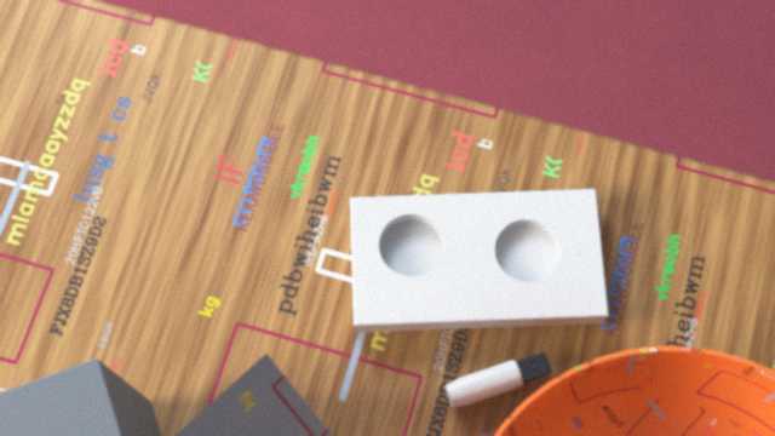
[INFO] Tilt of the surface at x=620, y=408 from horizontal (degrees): 45
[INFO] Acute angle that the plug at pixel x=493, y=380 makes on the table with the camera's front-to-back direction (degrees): 71
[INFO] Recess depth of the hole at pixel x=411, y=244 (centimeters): 0.7
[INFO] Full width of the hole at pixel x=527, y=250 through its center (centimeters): 2.6
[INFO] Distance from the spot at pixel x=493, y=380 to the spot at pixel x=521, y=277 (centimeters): 4.3
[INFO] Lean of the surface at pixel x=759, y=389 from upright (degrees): 13
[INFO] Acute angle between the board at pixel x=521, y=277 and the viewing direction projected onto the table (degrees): 87
